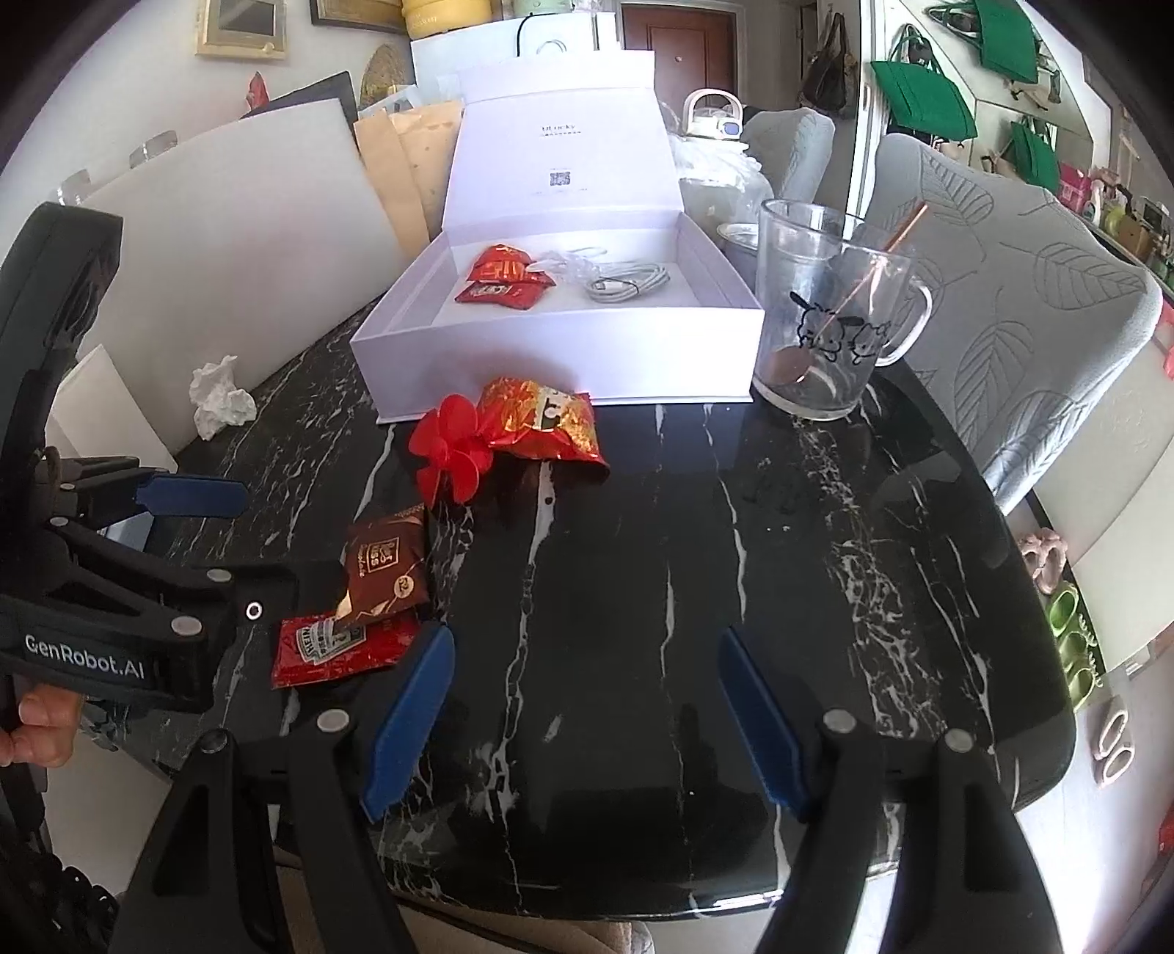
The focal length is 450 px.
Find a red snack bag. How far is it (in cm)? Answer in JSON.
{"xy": [536, 422], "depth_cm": 20.3}
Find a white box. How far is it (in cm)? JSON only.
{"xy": [564, 160], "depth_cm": 34.8}
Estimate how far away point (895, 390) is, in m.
0.255
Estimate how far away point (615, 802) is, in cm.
12.6
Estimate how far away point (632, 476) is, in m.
0.215
